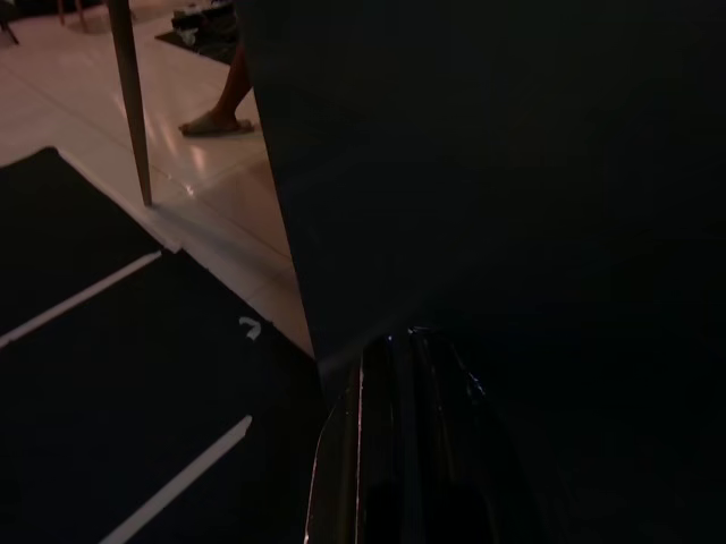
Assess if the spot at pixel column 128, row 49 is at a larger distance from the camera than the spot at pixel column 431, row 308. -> yes
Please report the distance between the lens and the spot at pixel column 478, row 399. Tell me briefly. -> About 7.8 cm from the camera.
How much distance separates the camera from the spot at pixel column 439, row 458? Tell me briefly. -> Around 6.9 cm.
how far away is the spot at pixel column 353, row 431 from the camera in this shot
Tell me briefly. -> It's roughly 7.3 cm from the lens.
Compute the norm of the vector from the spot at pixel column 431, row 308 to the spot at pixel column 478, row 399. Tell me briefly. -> That's roughly 2.6 cm.
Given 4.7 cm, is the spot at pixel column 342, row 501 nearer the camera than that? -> no
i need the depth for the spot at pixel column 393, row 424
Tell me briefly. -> 7.5 cm, roughly.
